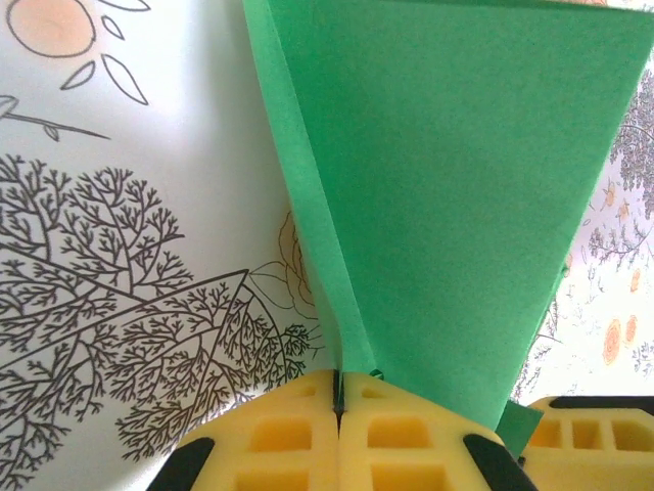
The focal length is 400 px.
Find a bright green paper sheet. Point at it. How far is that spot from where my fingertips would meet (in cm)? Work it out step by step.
Where the fingertips would meet: at (338, 391), depth ~ 9.4 cm
Bright green paper sheet: at (444, 130), depth ~ 7.9 cm
Ahead = object depth - fingertip depth = 7.9 - 9.4 = -1.5 cm
Right of the fingertips ~ 2.1 cm
Down from the fingertips ~ -5.7 cm
Total distance = sqrt(ahead**2 + right**2 + down**2) = sqrt((-1.5)**2 + 2.1**2 + (-5.7)**2) = 6.3 cm
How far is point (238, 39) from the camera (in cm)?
9.0
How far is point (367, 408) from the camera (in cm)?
7.2
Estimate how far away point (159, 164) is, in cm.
8.2
